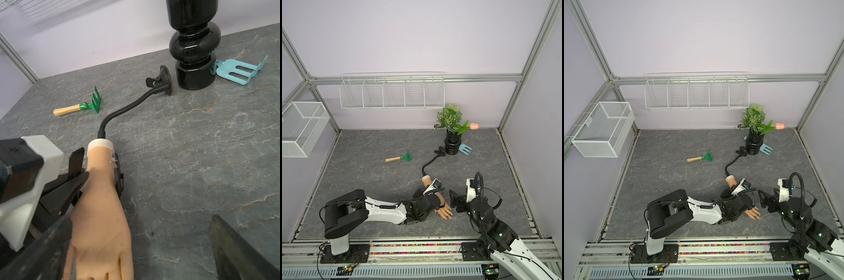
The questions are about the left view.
How much approach distance remains between the fingertips and the watch at (114,159), in mm? -> 165
Wrist camera view: which way, up or down, to aim the gripper at the black vase at (194,60)? -> up
What lateral offset do the fingertips have to make up to be aligned with the black vase at (194,60), in mm? Positive means right. -> 112
Moving forward 600 millimeters along where it's aimed, does the hand stay short of the black vase at (194,60)? Return a boolean. -> False
how far left-right is the watch at (114,159) relative to the hand
Answer in mm. Use signs: + is right. -> -45
